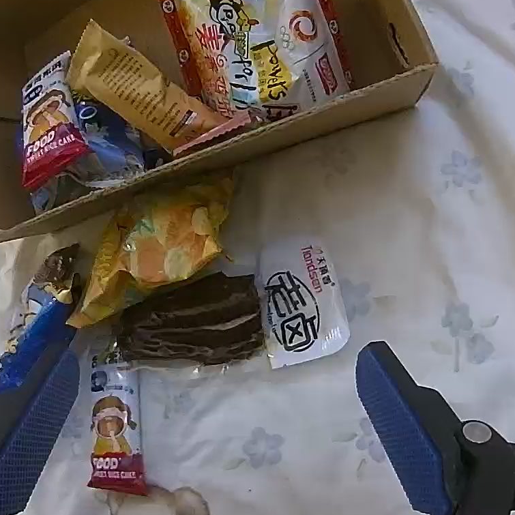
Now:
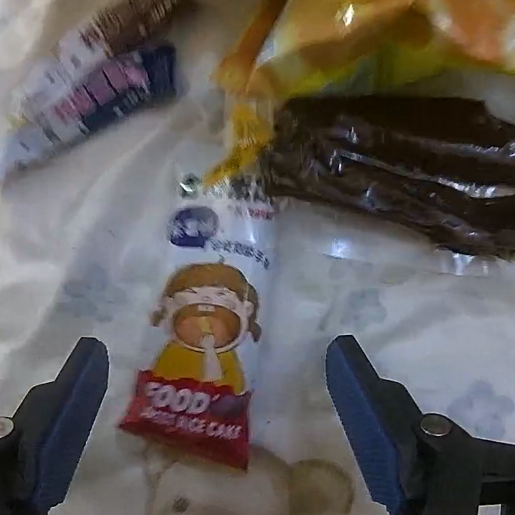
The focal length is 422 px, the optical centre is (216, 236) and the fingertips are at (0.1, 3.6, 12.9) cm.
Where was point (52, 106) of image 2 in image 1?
[27, 331]
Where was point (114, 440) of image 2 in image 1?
[93, 496]
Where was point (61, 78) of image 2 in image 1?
[27, 314]
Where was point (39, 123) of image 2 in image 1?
[22, 343]
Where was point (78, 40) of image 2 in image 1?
[32, 288]
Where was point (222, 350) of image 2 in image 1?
[117, 435]
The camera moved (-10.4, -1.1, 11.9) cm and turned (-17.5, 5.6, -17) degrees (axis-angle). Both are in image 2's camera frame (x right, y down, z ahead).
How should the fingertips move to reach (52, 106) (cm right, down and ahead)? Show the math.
Same point in image 1: (27, 331)
Lens distortion: too large to triangulate
Depth by eye ≈ 15.0 cm
Right of the camera ≈ -6.4 cm
Down from the camera ≈ -5.1 cm
From the fingertips = (right, down, depth) - fingertips = (-6.4, -5.1, 15.0) - (0.1, 3.6, 12.9) = (-6.5, -8.7, 2.1) cm
Would closing now pinch that exact spot? no
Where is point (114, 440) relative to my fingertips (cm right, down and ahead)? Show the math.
Same point in image 1: (93, 496)
Lens distortion: too large to triangulate
Depth by eye ≈ 13.7 cm
Right of the camera ≈ -3.7 cm
Down from the camera ≈ 7.4 cm
From the fingertips = (right, down, depth) - fingertips = (-3.7, 7.4, 13.7) - (0.1, 3.6, 12.9) = (-3.8, 3.8, 0.8) cm
Would closing now pinch that exact spot? no
